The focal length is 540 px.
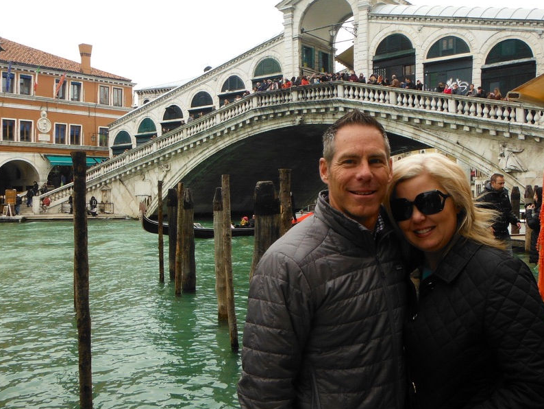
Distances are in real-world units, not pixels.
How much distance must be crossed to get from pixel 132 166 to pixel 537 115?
13.2 meters

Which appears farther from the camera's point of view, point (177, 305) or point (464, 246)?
point (177, 305)

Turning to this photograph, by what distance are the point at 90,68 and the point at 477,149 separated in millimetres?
19875

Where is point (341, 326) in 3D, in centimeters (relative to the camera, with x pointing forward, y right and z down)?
(131, 17, 29)

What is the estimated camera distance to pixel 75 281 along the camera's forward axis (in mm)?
5615

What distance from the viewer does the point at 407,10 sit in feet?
53.2

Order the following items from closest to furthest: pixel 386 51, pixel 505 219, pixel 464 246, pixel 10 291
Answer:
1. pixel 464 246
2. pixel 505 219
3. pixel 10 291
4. pixel 386 51

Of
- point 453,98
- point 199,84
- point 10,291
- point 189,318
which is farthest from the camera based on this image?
point 199,84

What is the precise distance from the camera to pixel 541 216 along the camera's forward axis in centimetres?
263

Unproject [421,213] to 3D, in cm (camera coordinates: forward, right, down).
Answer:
(135, 37, 2)

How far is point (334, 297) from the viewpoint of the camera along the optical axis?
4.28 ft

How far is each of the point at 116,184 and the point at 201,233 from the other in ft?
29.9

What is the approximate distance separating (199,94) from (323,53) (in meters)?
5.31

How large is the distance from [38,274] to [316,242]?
8580mm

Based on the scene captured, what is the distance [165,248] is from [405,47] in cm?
926

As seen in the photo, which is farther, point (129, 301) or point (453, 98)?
point (453, 98)

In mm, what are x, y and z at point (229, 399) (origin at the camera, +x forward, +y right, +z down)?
(3795, -300, 1358)

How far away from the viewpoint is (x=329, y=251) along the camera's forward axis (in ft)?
4.35

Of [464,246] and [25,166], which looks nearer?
[464,246]

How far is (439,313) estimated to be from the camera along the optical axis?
4.22 ft

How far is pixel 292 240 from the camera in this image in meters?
1.34

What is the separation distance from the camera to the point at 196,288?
7.68 metres

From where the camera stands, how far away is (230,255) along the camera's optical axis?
504 cm
